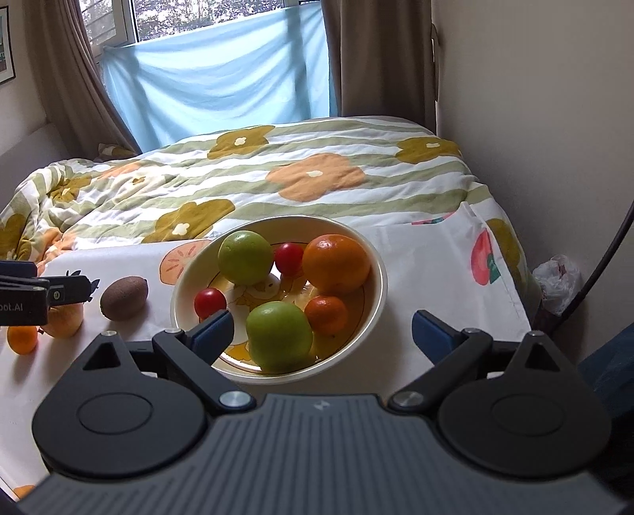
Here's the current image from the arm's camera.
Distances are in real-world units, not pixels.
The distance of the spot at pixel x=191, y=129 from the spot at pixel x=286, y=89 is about 59.3 centimetres.
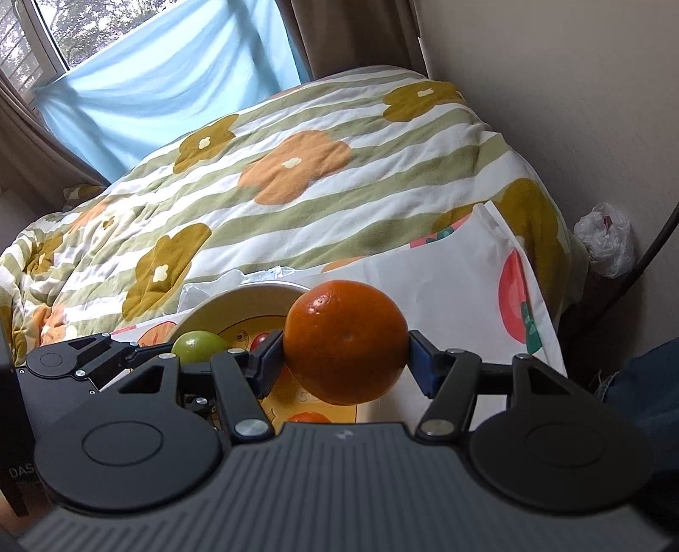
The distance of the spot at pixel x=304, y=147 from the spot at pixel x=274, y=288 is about 62.4 centimetres.
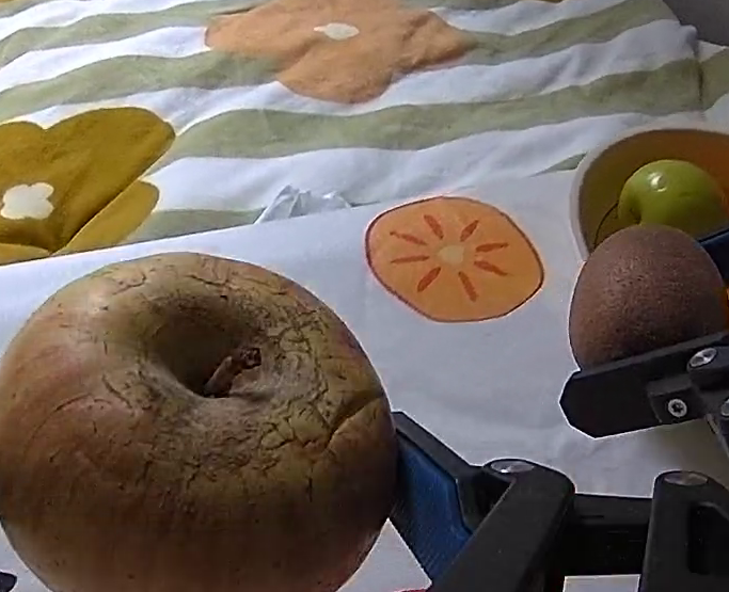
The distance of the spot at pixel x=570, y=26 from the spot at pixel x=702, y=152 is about 59.0 centimetres.
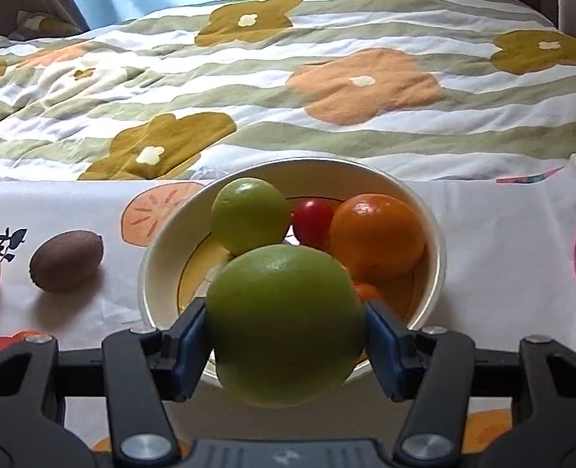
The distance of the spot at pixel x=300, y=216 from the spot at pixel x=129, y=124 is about 71.9 centimetres.
